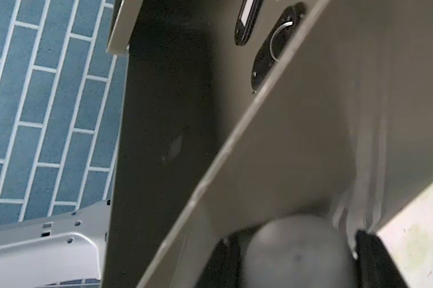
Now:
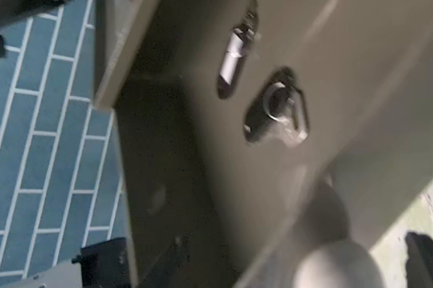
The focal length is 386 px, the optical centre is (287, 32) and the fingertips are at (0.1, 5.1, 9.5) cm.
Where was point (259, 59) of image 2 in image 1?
out of view
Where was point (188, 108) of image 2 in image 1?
[211, 59]
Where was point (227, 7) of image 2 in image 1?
out of view
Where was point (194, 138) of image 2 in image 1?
[208, 93]
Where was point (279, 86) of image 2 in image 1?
[288, 24]
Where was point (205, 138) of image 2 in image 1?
[220, 91]
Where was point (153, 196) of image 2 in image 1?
[171, 143]
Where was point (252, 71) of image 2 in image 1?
[268, 11]
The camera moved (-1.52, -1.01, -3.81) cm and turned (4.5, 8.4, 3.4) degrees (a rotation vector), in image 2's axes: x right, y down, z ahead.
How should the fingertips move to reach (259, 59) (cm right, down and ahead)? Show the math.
Same point in image 1: out of view, so can't triangulate
Depth by eye: about 22.6 cm
Right of the camera = (x - centre x) * depth / focal length = (259 - 287) * 22.6 / 386 = -1.6 cm
Down from the camera = (y - centre y) * depth / focal length = (59 - 32) * 22.6 / 386 = 1.6 cm
From the fingertips = (right, down, depth) - fingertips = (-1.6, 1.6, 22.6) - (0.1, 5.1, 9.5) = (-1.7, -3.5, 13.1) cm
If I closed now, would that point be between the fingertips? no
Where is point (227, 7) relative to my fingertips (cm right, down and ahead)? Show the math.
Same point in image 1: out of view, so can't triangulate
Depth by eye: about 25.7 cm
Right of the camera = (x - centre x) * depth / focal length = (227 - 287) * 25.7 / 386 = -4.0 cm
Down from the camera = (y - centre y) * depth / focal length = (7 - 32) * 25.7 / 386 = -1.7 cm
From the fingertips = (right, down, depth) - fingertips = (-4.0, -1.7, 25.7) - (0.1, 5.1, 9.5) = (-4.1, -6.8, 16.2) cm
If I closed now, would that point be between the fingertips? no
